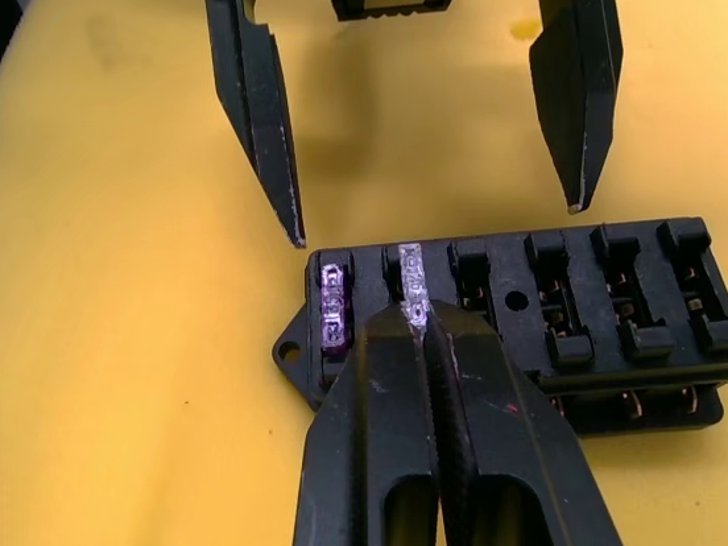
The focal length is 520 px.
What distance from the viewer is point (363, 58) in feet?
0.60

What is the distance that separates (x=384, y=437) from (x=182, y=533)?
0.260 feet

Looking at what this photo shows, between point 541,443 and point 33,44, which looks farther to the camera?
point 33,44

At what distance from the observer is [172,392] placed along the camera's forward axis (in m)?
0.13

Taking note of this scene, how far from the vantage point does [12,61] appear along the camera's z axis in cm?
18.5

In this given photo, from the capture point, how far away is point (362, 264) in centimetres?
11.9

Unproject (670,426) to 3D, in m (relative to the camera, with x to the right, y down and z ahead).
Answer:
(0.071, 0.035, 0.116)

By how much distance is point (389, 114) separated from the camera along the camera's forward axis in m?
0.17

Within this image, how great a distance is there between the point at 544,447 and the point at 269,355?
0.281 ft

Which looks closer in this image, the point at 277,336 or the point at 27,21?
the point at 277,336

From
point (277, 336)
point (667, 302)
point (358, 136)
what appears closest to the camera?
point (667, 302)

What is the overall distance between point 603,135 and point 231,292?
10.6 centimetres

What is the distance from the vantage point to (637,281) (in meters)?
0.11

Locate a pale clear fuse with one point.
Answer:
(413, 277)

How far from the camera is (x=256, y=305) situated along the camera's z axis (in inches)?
5.53

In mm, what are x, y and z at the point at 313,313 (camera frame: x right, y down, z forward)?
(-11, 9, 116)

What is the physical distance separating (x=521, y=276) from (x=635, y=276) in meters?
0.03

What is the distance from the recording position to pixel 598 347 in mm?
107
